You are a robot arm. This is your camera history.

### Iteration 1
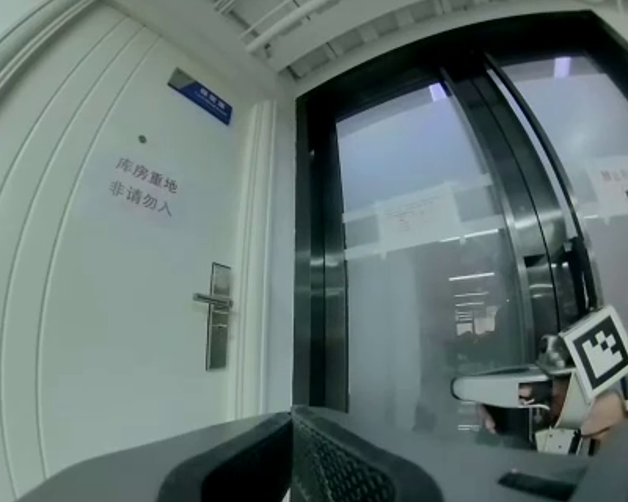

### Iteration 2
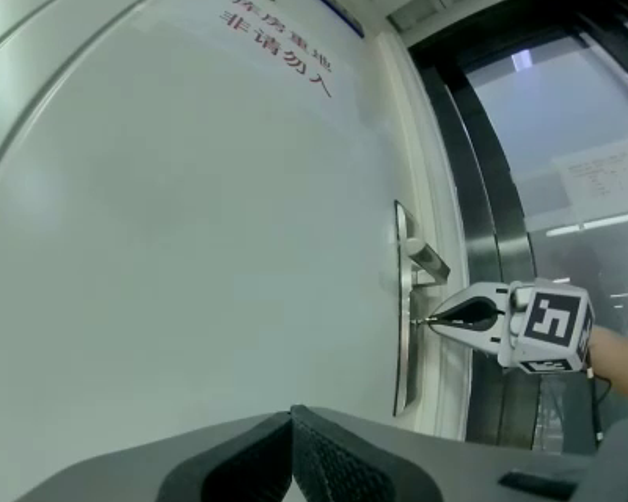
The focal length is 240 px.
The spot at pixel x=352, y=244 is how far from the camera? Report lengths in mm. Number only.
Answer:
284
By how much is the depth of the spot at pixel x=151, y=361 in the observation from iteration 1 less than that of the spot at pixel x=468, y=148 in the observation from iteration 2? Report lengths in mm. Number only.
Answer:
326
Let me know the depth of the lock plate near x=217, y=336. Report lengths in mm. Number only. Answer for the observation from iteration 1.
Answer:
647
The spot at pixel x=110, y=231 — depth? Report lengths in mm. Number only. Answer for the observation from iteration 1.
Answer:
466
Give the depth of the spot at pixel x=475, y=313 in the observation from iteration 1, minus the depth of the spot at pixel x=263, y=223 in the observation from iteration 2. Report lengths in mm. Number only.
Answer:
539
